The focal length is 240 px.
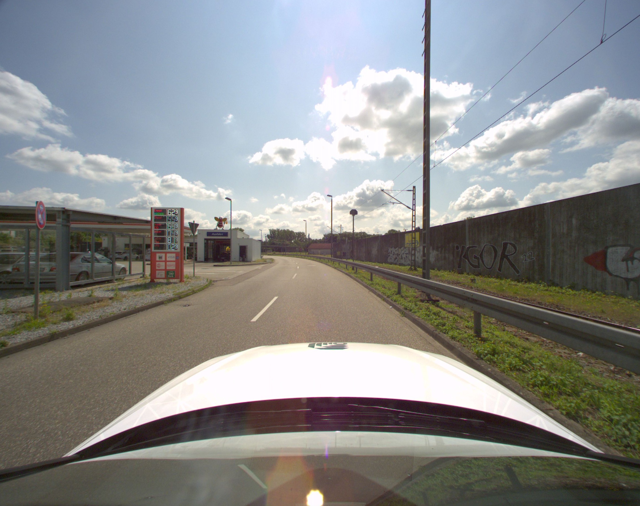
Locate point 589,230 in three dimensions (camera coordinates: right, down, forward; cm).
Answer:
(1090, -88, 986)

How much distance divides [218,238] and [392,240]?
78.4 ft

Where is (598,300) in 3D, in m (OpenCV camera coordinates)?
(9.49, 1.65, 8.28)

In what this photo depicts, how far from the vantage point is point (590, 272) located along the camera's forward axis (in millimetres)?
9855

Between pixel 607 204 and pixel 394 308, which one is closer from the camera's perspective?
pixel 394 308

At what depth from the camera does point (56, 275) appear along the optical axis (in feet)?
29.7

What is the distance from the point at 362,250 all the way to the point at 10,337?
4097cm

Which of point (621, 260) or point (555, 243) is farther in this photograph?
point (555, 243)

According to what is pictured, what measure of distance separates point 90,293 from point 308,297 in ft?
26.1

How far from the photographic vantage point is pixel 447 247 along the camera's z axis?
66.0ft

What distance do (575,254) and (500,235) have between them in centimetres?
426

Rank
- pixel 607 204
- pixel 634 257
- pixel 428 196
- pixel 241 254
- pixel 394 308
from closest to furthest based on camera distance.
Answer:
pixel 394 308 < pixel 428 196 < pixel 634 257 < pixel 607 204 < pixel 241 254

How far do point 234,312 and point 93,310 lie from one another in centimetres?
356

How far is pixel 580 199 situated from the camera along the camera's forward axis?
1018 centimetres

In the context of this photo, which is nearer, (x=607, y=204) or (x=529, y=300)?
(x=529, y=300)

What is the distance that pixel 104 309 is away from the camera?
20.7 feet

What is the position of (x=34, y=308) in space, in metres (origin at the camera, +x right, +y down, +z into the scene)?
(-7.03, 1.35, 5.80)

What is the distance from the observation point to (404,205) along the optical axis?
21.7 meters

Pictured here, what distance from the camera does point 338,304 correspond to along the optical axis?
22.7 feet

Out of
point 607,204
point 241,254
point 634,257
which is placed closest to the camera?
point 634,257

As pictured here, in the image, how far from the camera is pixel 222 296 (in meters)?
8.72

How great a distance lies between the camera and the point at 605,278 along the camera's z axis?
9.30m

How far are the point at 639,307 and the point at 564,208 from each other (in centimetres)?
515
